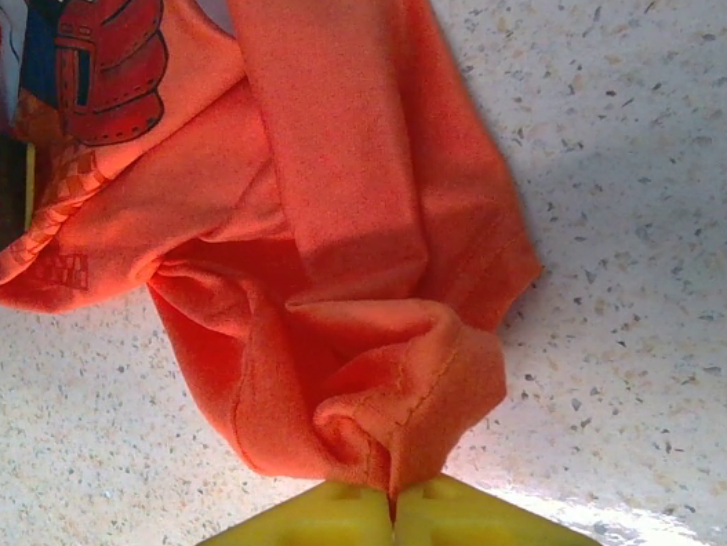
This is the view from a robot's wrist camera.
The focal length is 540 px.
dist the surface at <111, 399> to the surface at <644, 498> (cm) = 22.1
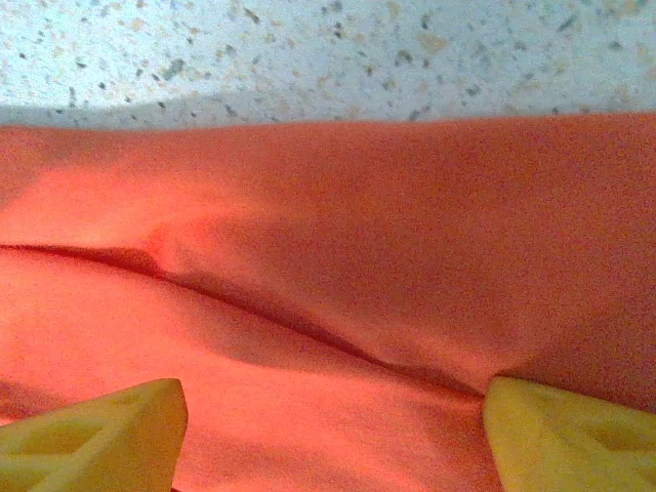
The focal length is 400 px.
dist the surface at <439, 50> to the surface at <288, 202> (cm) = 4.6
